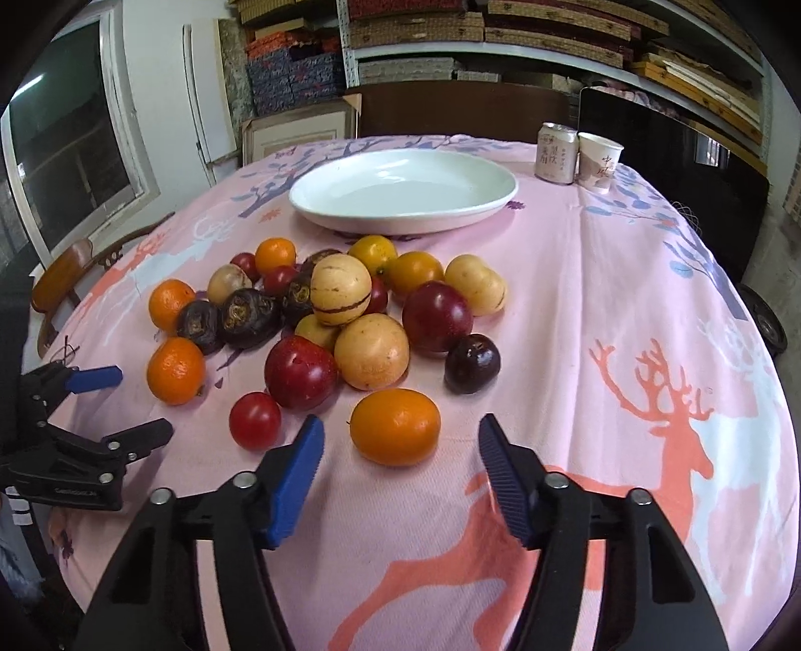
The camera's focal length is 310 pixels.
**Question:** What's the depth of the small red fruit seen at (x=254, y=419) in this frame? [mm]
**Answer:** 135 mm

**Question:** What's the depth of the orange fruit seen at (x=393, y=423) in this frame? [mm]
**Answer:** 126 mm

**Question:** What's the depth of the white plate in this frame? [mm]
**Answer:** 349 mm

